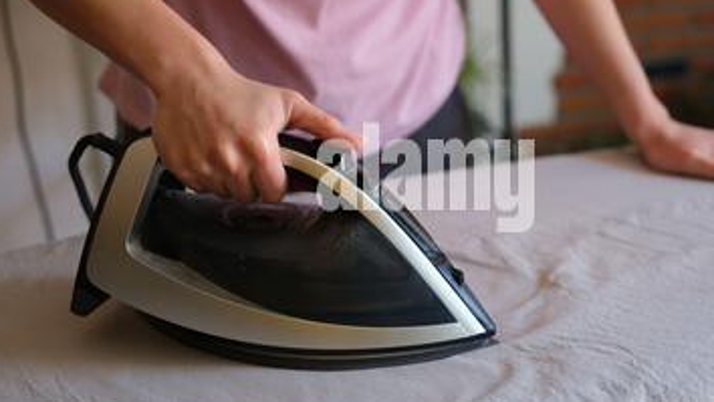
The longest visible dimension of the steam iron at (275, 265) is 27 centimetres.
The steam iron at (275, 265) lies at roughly 102 centimetres from the camera.
